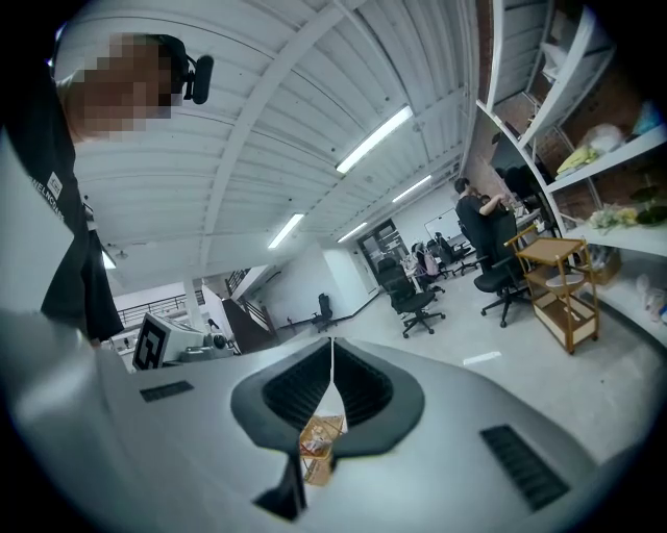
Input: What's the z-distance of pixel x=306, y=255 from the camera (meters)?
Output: 5.02
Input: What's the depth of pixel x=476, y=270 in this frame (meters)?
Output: 2.90
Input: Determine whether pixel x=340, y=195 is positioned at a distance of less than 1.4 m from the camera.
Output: nope
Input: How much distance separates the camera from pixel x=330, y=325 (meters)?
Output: 4.82
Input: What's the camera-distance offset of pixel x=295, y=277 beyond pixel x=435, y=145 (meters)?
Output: 2.56
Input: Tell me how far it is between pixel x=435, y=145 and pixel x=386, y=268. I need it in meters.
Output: 2.99
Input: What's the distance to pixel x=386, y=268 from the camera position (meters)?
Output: 2.49
